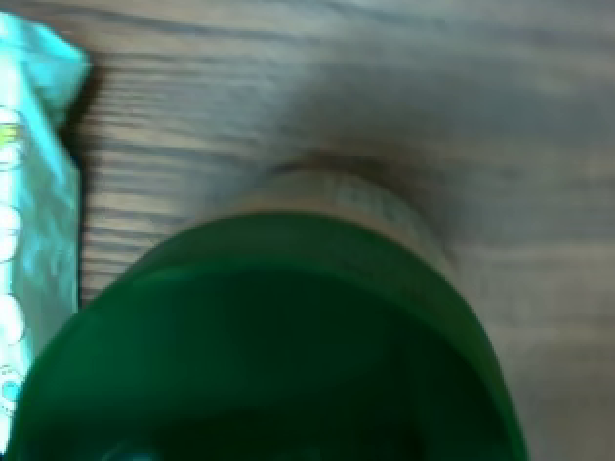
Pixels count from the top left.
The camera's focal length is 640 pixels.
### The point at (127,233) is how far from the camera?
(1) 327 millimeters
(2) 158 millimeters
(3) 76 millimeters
(2) 158 millimeters

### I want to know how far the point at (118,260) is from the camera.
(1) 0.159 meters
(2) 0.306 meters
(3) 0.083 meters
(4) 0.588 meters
(1) 0.159 meters

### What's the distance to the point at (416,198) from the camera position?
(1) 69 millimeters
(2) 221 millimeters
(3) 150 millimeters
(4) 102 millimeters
(3) 150 millimeters

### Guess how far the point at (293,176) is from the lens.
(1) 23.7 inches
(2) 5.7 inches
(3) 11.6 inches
(2) 5.7 inches

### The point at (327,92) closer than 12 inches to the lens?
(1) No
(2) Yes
(2) Yes

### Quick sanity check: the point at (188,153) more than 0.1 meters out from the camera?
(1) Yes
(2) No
(1) Yes

